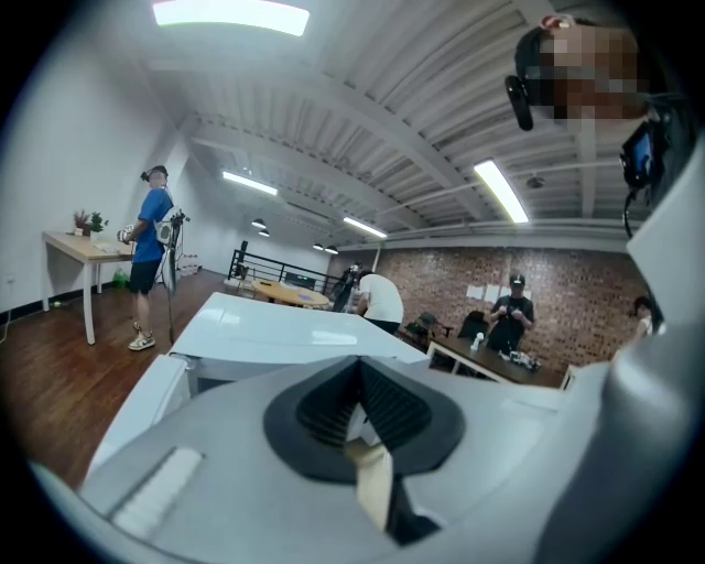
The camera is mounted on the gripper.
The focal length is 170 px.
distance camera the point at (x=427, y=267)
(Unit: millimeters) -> About 3573 millimeters.
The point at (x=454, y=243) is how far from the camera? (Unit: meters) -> About 3.094 meters.
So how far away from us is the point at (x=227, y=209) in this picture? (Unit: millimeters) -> About 3399 millimeters.
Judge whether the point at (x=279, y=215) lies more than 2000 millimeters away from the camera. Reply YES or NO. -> YES.
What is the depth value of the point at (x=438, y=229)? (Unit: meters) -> About 2.999 meters.
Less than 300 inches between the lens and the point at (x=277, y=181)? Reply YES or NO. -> YES.
